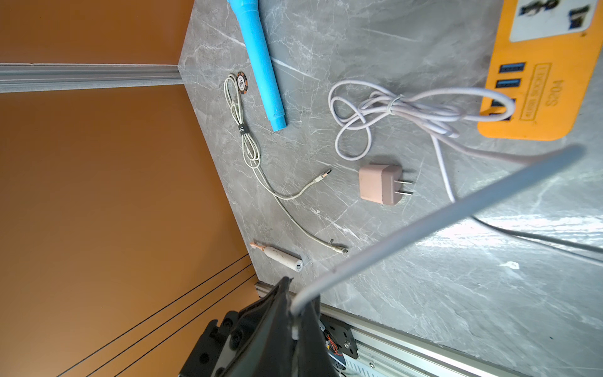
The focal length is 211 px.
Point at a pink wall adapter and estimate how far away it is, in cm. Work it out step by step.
Location: (380, 184)
Endpoints: (380, 203), (381, 164)
Span in the image = √((381 - 380)² + (203 - 164)²) = 39 px
Real span ≈ 4.5 cm
Distance = focal length · real span / span in the image = 211 · 4.5 / 39 = 24.3 cm
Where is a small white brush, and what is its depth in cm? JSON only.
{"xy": [281, 258], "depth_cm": 50.1}
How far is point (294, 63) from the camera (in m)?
0.327
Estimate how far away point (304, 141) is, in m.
0.361
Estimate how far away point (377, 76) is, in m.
0.244
